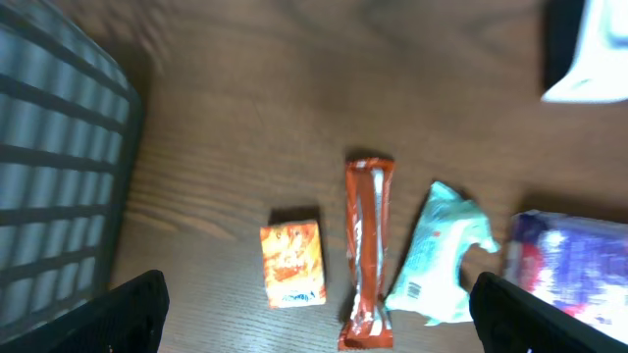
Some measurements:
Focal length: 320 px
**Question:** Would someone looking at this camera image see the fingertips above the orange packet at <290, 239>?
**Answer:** No.

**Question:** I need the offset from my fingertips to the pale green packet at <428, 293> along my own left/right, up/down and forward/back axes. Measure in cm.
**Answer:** 9.6 cm to the right, 13.8 cm down and 13.0 cm forward to reach the pale green packet at <428, 293>.

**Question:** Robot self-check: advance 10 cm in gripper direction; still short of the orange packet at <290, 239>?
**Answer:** Yes

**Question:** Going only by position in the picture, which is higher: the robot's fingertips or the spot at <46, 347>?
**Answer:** The robot's fingertips are higher in the picture.

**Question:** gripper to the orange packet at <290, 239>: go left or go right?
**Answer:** Left!

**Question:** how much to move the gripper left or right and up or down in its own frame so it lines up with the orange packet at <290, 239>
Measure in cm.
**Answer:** Aligning the claw with the orange packet at <290, 239> in the end effector's frame takes 2.3 cm to the left and 10.3 cm down.

